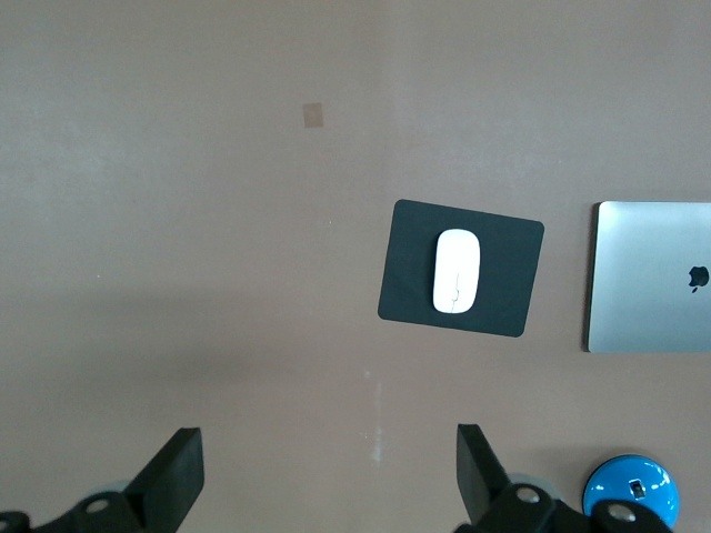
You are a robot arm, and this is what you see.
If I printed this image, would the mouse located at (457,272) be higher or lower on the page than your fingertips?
higher
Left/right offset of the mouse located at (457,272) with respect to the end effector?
0.140 m to the right
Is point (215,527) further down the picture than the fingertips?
yes
